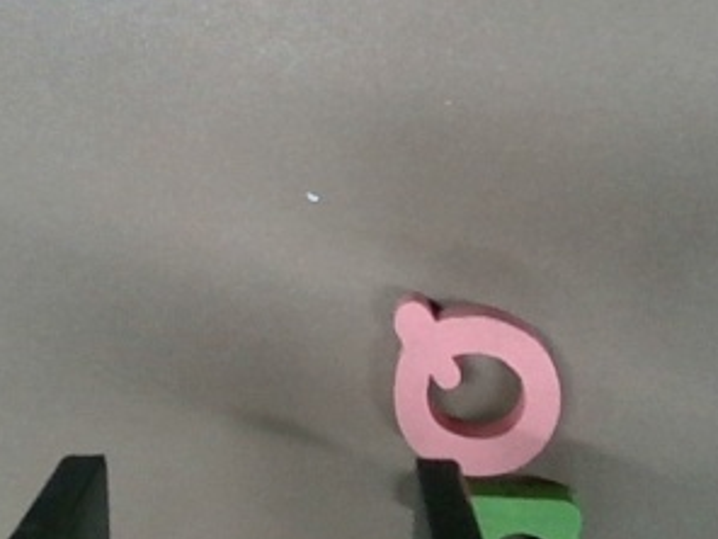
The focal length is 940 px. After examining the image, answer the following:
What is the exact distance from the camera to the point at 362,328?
19.5 centimetres

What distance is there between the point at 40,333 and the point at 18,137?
0.141ft

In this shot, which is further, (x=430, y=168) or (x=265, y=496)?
(x=265, y=496)

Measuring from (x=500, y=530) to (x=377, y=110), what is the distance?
8.7 cm

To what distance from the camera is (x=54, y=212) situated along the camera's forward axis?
0.645 ft

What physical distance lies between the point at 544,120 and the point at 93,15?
0.093m

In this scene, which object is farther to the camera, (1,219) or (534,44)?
(1,219)

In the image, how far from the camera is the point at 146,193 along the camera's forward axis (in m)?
0.193

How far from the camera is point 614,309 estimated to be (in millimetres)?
188

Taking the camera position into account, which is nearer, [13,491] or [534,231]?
[534,231]

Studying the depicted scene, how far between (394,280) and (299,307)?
0.020 m

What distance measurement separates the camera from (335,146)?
18.7 centimetres

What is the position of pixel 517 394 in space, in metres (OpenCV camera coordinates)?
(0.032, 0.025, 0.194)

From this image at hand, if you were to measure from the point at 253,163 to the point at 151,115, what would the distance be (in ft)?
0.077

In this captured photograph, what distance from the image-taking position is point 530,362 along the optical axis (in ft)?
0.607

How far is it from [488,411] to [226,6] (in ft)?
0.319

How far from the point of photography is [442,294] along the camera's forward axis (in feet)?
0.628

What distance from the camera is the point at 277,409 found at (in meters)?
0.201

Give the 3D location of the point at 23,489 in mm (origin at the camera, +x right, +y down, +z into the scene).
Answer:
(-76, 49, 213)

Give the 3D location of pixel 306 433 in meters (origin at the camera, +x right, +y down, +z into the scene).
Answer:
(-0.011, 0.034, 0.202)

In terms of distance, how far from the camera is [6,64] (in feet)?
0.623
